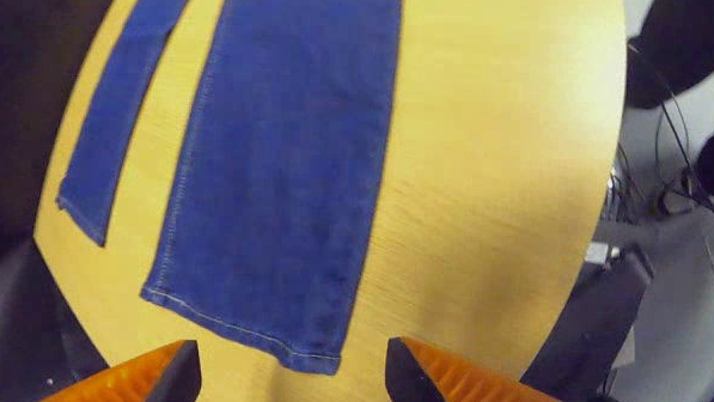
Question: Along the optical axis, what's the offset from the spot at pixel (428, 128) to the spot at pixel (267, 291)? Measure in centimeters.
Answer: Around 4 cm.

Question: Along the optical axis, what's the offset from the spot at pixel (536, 209) to the spot at pixel (266, 38)? Measure in centimeters.
Answer: Around 9 cm.

Question: Along the optical axis, what's the offset from the spot at pixel (518, 182) to the spot at pixel (275, 150)? Measure in centimeters.
Answer: Around 7 cm.

Question: Can you tell how far the spot at pixel (523, 237) is from the camera? Measure in centimeters.
Answer: Around 17 cm.

